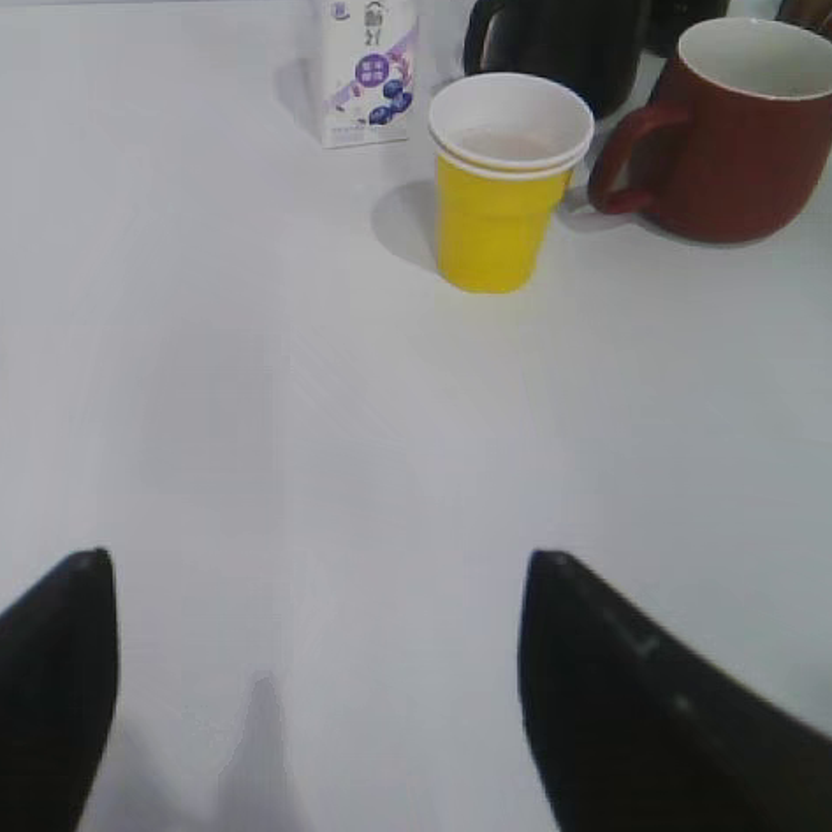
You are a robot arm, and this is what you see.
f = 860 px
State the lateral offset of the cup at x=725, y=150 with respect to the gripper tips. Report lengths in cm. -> right by 19.5
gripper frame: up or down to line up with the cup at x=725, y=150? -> up
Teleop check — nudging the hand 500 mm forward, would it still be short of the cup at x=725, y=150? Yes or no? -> No.
